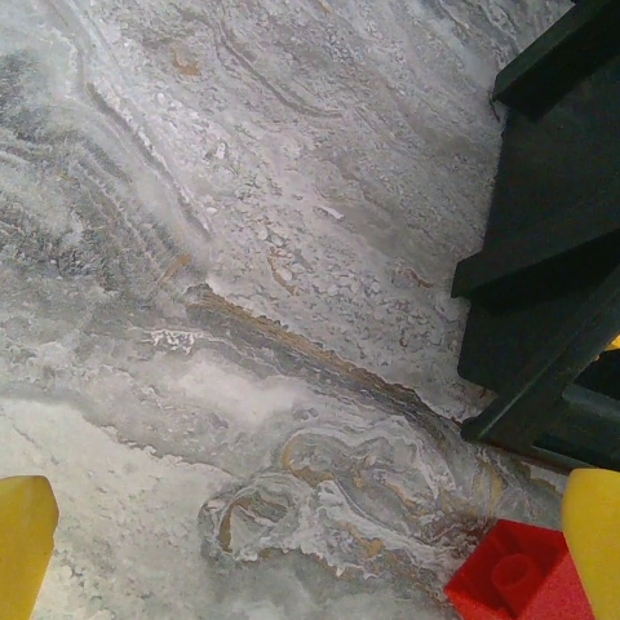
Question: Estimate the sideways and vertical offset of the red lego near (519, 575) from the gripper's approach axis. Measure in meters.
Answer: 0.061 m right and 0.058 m down

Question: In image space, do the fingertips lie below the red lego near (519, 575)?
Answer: no

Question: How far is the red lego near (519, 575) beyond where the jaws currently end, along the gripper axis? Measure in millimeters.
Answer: 28 mm

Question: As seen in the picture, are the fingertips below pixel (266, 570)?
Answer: no

